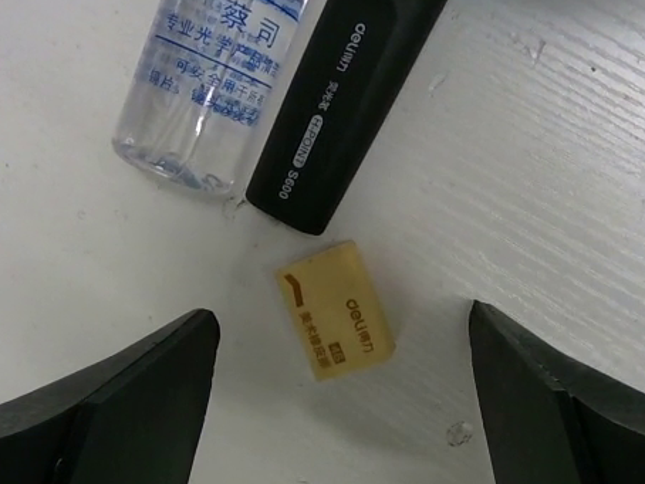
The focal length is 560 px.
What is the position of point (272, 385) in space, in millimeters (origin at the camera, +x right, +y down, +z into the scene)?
(-14, 42, 164)

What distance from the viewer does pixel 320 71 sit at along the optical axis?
0.138 meters

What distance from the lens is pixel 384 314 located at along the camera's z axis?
0.154 m

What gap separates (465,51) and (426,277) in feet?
0.195

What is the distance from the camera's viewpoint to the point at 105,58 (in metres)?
0.167

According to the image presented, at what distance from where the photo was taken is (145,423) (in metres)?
0.103

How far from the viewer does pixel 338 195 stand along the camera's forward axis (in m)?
0.146

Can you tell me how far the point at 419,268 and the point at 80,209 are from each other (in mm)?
103

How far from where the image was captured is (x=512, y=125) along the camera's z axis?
141 mm

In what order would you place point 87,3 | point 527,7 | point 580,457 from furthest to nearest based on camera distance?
point 87,3
point 527,7
point 580,457

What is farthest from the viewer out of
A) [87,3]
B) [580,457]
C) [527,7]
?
[87,3]

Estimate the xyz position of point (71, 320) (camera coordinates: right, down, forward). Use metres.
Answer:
(-0.077, 0.024, 0.179)

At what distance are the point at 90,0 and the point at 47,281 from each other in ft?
0.279

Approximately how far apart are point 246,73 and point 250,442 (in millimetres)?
105

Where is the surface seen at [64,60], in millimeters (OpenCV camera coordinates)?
(-75, -53, 170)

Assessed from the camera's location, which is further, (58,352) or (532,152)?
(58,352)

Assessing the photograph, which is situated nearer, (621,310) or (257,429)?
(621,310)

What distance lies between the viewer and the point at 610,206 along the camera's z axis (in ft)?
0.448

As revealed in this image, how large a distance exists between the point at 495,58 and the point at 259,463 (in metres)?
0.132

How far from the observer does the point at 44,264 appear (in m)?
0.179

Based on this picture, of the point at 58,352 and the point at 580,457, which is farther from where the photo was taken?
the point at 58,352

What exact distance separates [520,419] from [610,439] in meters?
0.037

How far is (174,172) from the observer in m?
0.138
